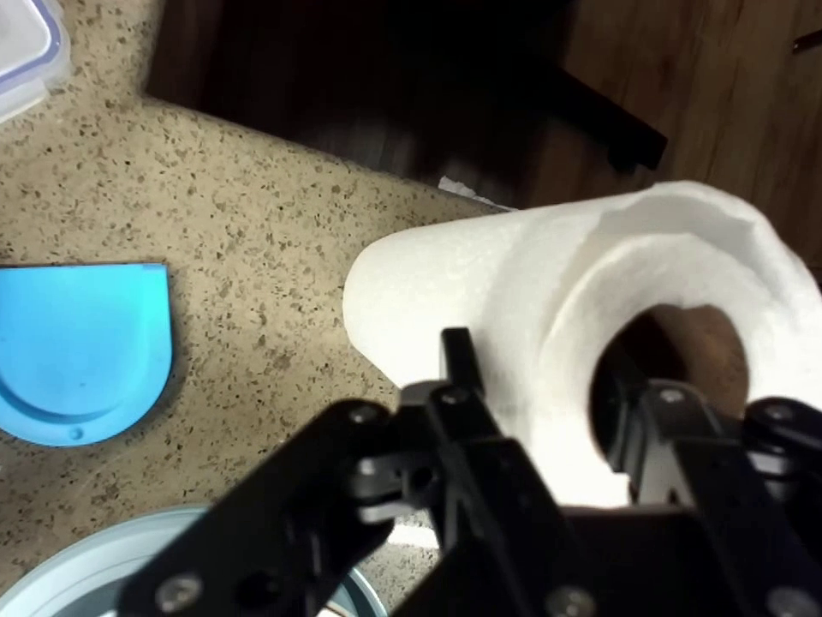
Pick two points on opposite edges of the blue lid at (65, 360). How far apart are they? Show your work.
True size ≈ 10.1 cm
Opposite edges: (62, 267), (68, 446)
Size in pixels = √((68 − 62)² + (446 − 267)²) = 179 px
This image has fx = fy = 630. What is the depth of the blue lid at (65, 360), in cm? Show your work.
Depth = focal length × true size / size in pixels = 630 × 10.1 / 179 = 35.5 cm
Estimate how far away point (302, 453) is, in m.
0.107
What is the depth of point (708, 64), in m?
1.477
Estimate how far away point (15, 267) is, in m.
0.351
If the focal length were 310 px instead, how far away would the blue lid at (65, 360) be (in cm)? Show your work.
Depth = focal length × true size / size in pixels = 310 × 10.1 / 179 = 17.5 cm
